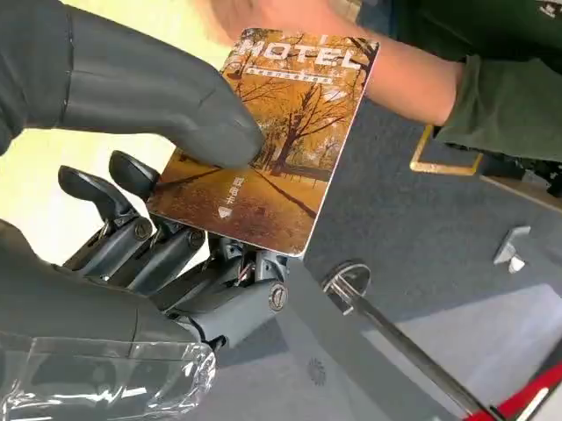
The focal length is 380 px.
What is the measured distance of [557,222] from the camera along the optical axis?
11.549 ft

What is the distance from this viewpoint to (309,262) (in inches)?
73.49

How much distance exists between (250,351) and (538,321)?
428.4cm

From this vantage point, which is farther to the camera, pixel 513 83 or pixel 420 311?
pixel 420 311

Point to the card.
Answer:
(273,141)

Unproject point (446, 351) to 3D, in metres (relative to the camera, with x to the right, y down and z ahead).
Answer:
(1.492, 1.279, 3.517)

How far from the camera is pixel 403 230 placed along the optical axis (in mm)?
2199

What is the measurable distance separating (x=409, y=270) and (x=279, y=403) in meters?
1.145

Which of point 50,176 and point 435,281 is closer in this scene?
point 50,176

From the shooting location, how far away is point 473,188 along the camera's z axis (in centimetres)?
241.8

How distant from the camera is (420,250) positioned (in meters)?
2.413

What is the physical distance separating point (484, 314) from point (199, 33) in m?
3.984

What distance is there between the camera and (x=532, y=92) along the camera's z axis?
48.6 centimetres

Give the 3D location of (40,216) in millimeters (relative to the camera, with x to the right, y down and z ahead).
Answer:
(-234, 6, 353)

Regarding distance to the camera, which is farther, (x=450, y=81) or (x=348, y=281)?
(x=348, y=281)

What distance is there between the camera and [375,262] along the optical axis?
7.194ft

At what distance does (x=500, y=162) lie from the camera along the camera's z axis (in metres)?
2.416

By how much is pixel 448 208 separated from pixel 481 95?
202.5 cm
